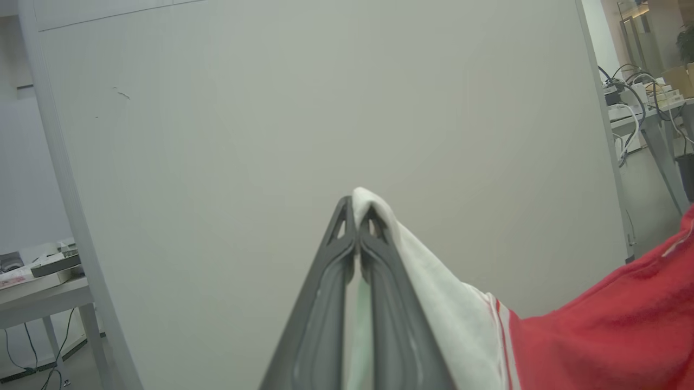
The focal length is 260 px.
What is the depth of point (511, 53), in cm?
61.0
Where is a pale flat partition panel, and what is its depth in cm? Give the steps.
Position in the image: (325, 108)
Edges: (64, 194), (617, 194)
Size in pixels = 617 - 64 = 553 px
Actual size ~ 123.7 cm
Distance = focal length * actual size / size in pixels = 260 * 123.7 / 553 = 58.2 cm
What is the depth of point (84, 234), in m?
0.47
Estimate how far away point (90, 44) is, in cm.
47.1
